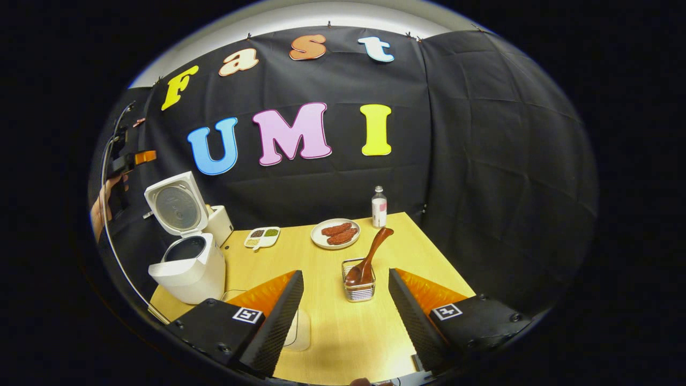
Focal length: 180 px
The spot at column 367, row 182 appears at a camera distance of 90.5 cm.
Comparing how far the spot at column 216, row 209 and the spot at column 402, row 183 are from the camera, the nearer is the spot at column 216, row 209.
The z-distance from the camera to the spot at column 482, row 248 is 63.7 cm.
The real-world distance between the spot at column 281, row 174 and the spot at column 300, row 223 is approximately 32.1 cm.
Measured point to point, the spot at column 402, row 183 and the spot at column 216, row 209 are 101.7 cm apart.
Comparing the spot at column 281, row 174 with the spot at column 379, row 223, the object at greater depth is the spot at column 281, row 174.
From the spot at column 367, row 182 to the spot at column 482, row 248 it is 75.9 cm.
